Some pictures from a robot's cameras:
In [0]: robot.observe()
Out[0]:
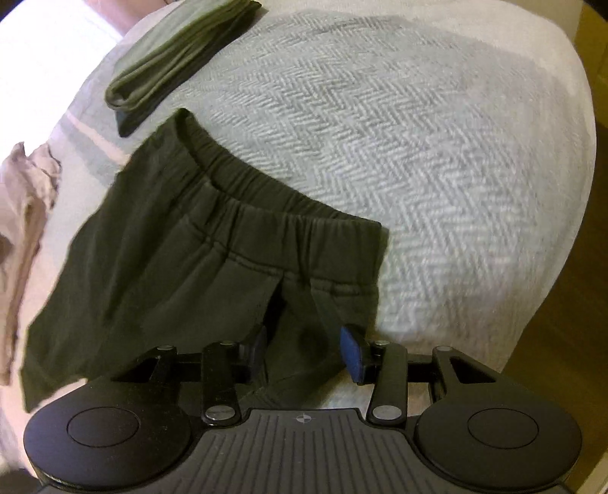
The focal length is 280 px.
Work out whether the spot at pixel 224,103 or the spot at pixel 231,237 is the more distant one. spot at pixel 224,103
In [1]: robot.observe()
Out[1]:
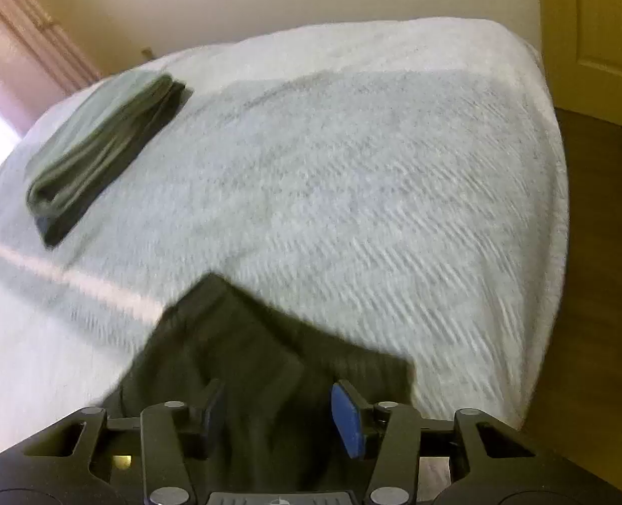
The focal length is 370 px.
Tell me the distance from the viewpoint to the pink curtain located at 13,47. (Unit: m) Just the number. 1.235
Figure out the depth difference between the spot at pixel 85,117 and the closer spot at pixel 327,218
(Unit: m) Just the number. 0.252
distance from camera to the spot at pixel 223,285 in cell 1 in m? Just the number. 0.297
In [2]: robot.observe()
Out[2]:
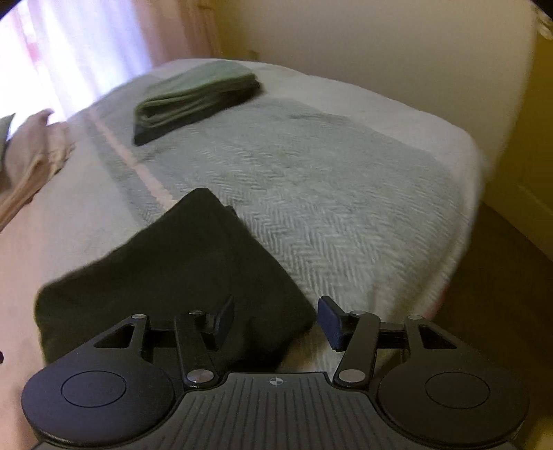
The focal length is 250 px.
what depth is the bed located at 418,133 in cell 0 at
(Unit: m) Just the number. 0.194
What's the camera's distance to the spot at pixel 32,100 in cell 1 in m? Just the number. 1.436
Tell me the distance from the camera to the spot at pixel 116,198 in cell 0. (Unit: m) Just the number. 0.250
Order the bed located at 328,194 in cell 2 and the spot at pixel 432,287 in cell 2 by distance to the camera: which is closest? spot at pixel 432,287 in cell 2
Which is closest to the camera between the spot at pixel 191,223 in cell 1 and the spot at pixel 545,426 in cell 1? spot at pixel 191,223 in cell 1
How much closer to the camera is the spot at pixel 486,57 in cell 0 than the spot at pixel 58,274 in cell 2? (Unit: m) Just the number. 0.142
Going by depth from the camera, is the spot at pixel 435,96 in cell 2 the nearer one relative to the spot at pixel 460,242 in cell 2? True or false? False.
